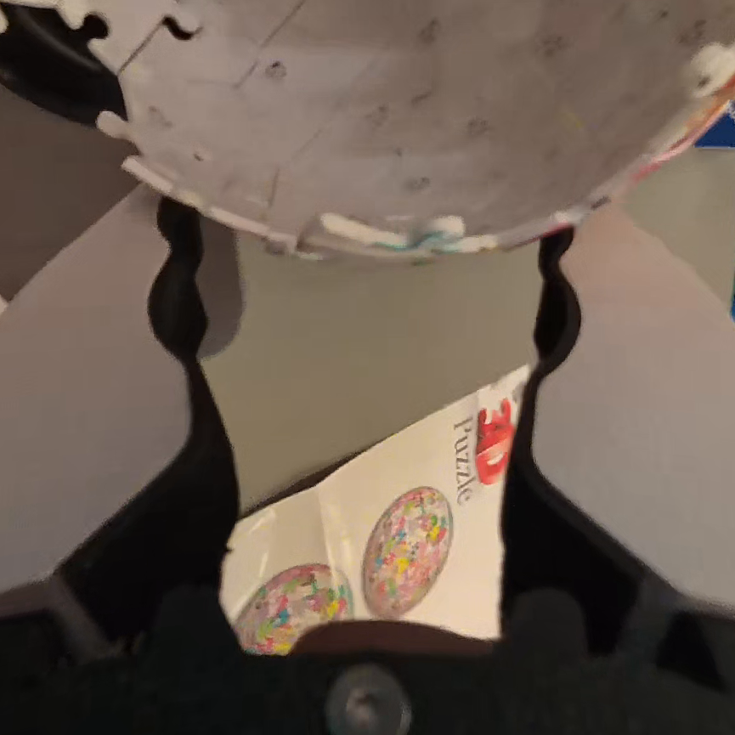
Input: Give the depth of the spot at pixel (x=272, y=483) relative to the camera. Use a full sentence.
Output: Along the camera's viewing axis, the spot at pixel (x=272, y=483) is 209 millimeters out.
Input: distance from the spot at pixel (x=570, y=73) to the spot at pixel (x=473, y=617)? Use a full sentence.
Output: The actual distance between the spot at pixel (x=570, y=73) and the spot at pixel (x=473, y=617) is close to 252 millimeters.
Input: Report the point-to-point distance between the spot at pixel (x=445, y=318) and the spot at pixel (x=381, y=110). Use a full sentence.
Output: The vector from the spot at pixel (x=445, y=318) to the spot at pixel (x=381, y=110) has a length of 144 millimeters.
